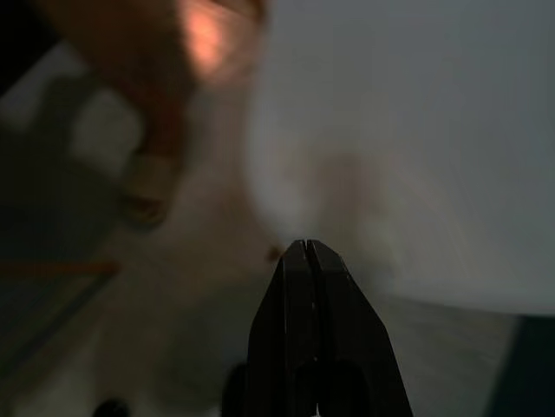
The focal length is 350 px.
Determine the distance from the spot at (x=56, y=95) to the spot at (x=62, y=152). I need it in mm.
175 millimeters

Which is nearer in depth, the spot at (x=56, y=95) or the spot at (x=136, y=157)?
the spot at (x=136, y=157)

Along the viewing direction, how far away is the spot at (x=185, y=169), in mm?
840 millimeters

